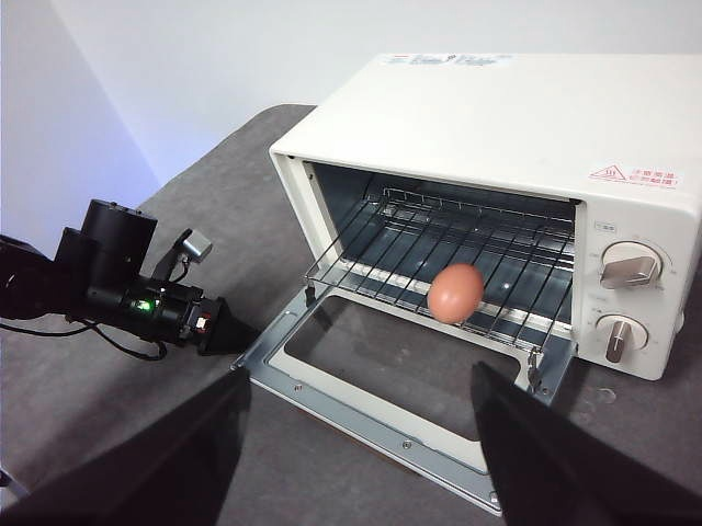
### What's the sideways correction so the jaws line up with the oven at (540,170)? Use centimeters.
Right: 12.5 centimeters.

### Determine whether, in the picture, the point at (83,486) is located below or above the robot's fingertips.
Below.

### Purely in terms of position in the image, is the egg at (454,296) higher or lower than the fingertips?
Higher.

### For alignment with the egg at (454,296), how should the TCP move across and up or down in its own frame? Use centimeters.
Right: 8.0 centimeters, down: 10.8 centimeters.

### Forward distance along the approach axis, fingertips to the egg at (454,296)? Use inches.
Roughly 10.9 inches.

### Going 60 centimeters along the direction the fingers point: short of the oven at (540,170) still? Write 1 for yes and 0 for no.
0

